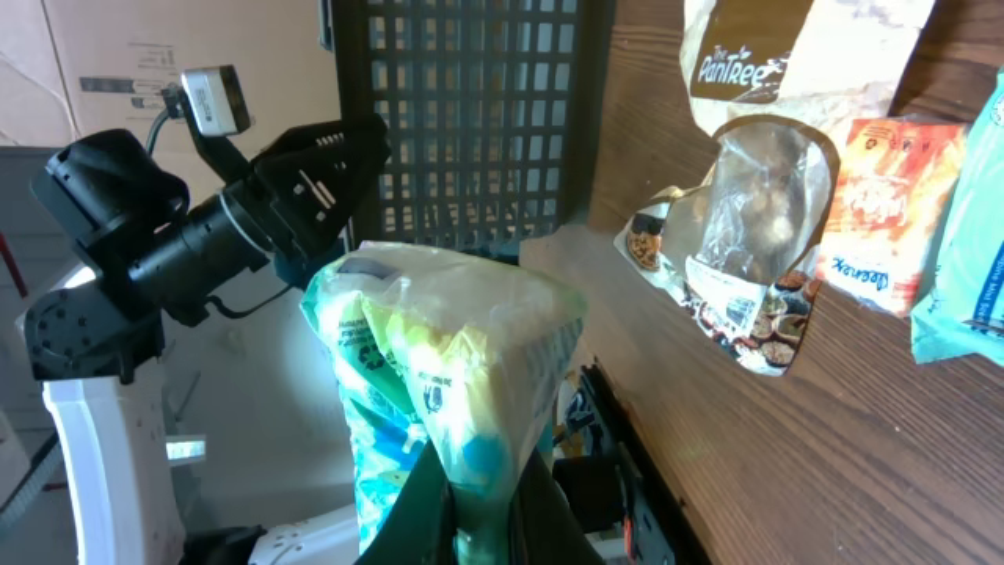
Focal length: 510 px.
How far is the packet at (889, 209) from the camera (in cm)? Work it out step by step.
Physical span ≈ 7.4 cm
Edges: (864, 301), (913, 123)
Apparent span = √((913 - 864)² + (301 - 123)²) = 185 px
Depth = focal length · physical span / apparent span = 510 · 7.4 / 185 = 20.4 cm
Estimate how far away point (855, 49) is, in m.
0.21
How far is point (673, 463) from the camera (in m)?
0.43
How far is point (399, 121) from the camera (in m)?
0.49
